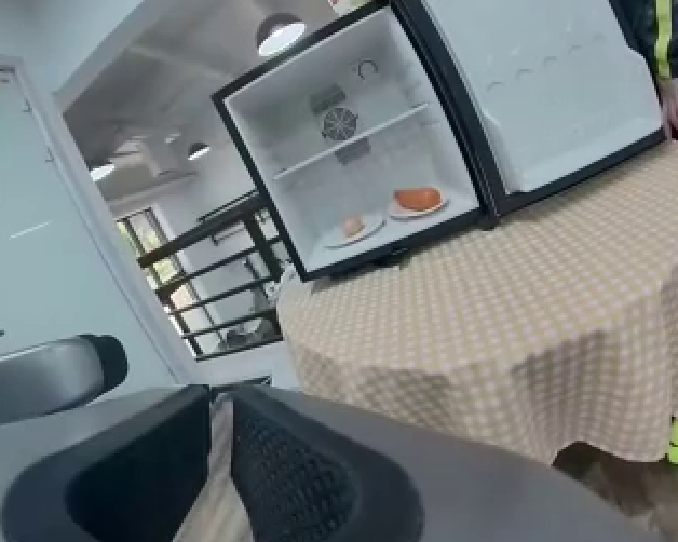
| the point at (234, 214) distance from viewpoint | 154 cm. |
| straight-line distance the point at (199, 11) to the point at (234, 214) | 323 cm. |
| far object the point at (283, 1) vs the point at (491, 72) | The point at (283, 1). |
| point-to-point distance the point at (312, 206)–the point at (491, 72) | 53 cm. |
